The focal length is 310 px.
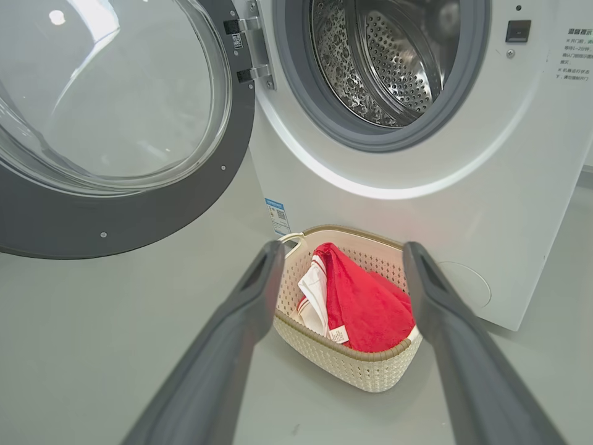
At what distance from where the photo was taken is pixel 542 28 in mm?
278

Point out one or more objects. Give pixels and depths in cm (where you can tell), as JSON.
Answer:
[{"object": "perforated steel drum", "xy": [393, 62]}, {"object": "grey rubber seal", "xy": [313, 104], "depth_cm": 52.3}]

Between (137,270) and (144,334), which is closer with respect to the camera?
(144,334)

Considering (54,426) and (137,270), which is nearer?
(54,426)

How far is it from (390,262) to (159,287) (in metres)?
0.564

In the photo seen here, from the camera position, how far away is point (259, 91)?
0.578m

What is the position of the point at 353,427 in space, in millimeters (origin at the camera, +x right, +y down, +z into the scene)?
(80, 301, 414)

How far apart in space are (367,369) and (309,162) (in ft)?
1.220

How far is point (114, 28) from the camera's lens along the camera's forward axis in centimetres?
40.8

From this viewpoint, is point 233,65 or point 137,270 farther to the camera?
point 137,270

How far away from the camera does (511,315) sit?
0.454 metres

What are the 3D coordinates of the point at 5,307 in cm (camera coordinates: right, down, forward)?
(-74.3, 21.7, 80.5)

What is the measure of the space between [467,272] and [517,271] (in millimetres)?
75

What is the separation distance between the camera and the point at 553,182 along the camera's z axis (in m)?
0.323

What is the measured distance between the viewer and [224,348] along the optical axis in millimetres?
72

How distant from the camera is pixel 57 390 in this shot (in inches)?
22.15

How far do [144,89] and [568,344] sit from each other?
2.508ft

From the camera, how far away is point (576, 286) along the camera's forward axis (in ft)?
1.730
